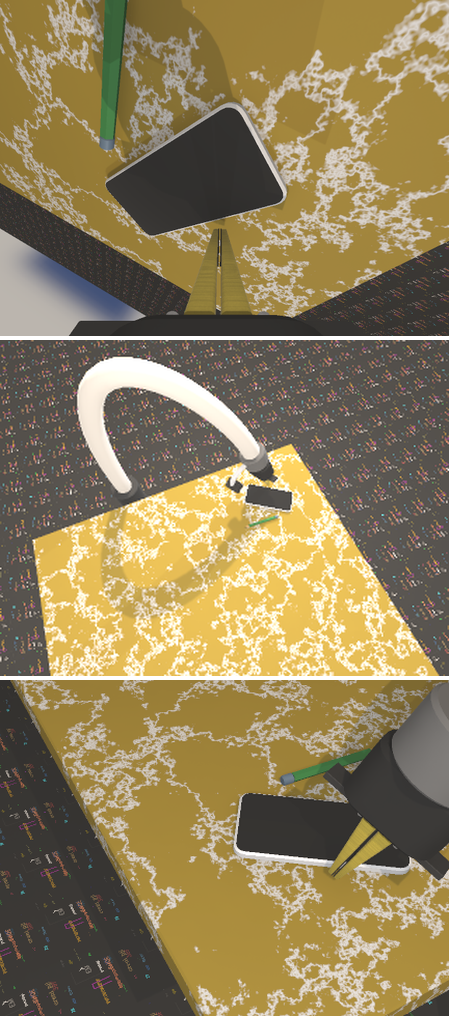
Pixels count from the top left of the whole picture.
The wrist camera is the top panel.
Prompt: The phone at [200, 175] — depth?
Response: Looking through the camera, the phone at [200, 175] is about 12.0 cm away.

Prompt: The pencil at [112, 65] — depth?
Response: Looking through the camera, the pencil at [112, 65] is about 10.1 cm away.

Prompt: The spot at pixel [23, 117] — depth?
Response: Looking through the camera, the spot at pixel [23, 117] is about 16.1 cm away.

Prompt: The spot at pixel [377, 258] — depth?
Response: Looking through the camera, the spot at pixel [377, 258] is about 11.9 cm away.

Prompt: The spot at pixel [158, 193] — depth?
Response: Looking through the camera, the spot at pixel [158, 193] is about 14.2 cm away.

Prompt: The spot at pixel [72, 93] — depth?
Response: Looking through the camera, the spot at pixel [72, 93] is about 13.0 cm away.

Prompt: From the spot at pixel [377, 258], how far is the phone at [200, 175]?
Response: The direct distance between the spot at pixel [377, 258] and the phone at [200, 175] works out to 13.5 cm.

Prompt: Which of the spot at pixel [362, 295] or the spot at pixel [362, 159] is the shorter distance from the camera?
Response: Looking at the spot at pixel [362, 295] and the spot at pixel [362, 159], what sits nearer the lens is the spot at pixel [362, 159].

